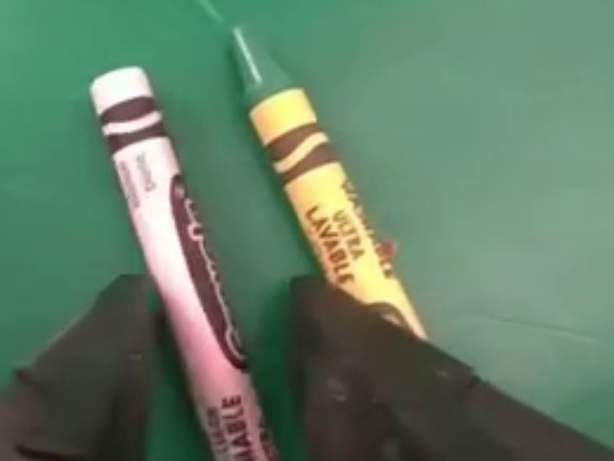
distance from the yellow-green crayon located at <324, 206> to the white crayon located at <171, 206> - 2.0 cm
far object the point at <414, 381> vs the point at <364, 119> - the point at <364, 119>
the point at <220, 445> to the point at <20, 433> straight line - 4.3 cm
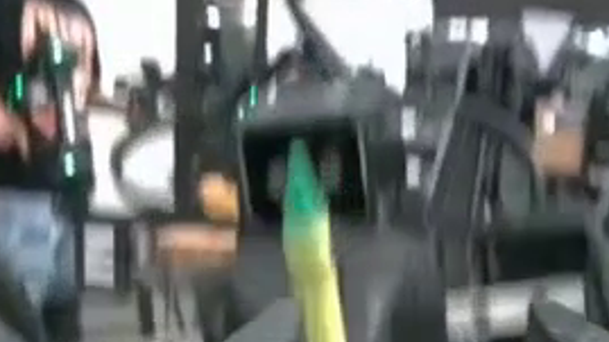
distance from the point at <331, 143> to the point at <358, 327> - 8.5 cm
far object the point at <395, 315> vs the point at <474, 293> - the point at <474, 293>
the point at <607, 39> to the point at <585, 139> straight line - 54.7 cm
